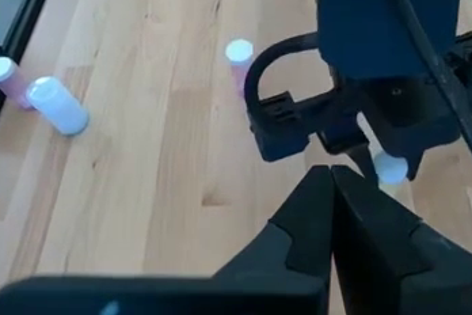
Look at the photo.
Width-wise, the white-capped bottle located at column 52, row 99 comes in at 3.3cm.
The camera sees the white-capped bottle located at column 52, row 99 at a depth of 41.2cm.
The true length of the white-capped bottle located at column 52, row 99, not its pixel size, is 6.5cm.
